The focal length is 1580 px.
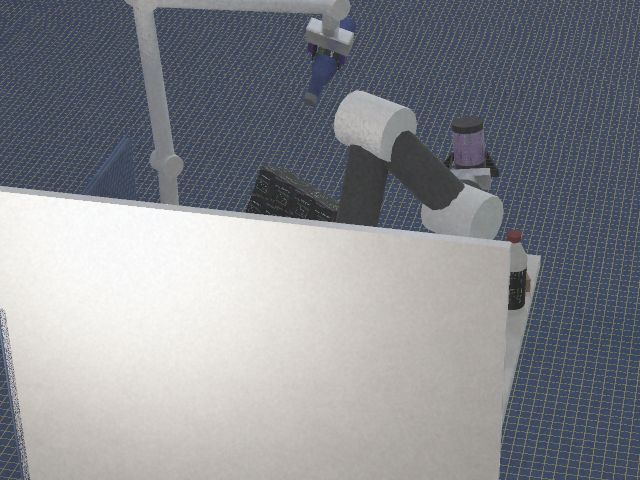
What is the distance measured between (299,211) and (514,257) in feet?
1.501

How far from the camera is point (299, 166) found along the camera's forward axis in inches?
225.63

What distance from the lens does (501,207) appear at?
3.034m

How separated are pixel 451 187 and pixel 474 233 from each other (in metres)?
0.098

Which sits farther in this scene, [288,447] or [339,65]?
[339,65]

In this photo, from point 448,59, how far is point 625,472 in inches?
104.32

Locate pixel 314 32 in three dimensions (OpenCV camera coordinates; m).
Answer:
(-0.012, -0.469, 3.570)

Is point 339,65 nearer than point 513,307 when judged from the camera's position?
No

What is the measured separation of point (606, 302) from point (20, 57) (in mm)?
2869

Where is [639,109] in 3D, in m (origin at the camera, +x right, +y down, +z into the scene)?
(1.229, -0.502, 6.070)

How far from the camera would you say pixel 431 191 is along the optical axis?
3.002 metres

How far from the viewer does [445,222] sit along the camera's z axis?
3010 mm

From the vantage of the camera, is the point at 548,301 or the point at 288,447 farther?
the point at 548,301

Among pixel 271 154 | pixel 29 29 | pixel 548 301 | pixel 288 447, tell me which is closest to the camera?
pixel 288 447

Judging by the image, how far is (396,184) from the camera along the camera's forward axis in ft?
18.386

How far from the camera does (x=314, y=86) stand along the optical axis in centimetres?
366.2

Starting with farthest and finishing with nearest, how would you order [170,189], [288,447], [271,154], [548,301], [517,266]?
[271,154] → [548,301] → [170,189] → [517,266] → [288,447]

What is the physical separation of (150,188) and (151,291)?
107.51 inches

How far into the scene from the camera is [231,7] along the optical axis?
132.51 inches

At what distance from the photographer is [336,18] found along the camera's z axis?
345.1cm

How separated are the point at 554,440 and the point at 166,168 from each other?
4.893ft

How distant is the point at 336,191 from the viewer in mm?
5569

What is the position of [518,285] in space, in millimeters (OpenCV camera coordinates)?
(409, 94, 3256)
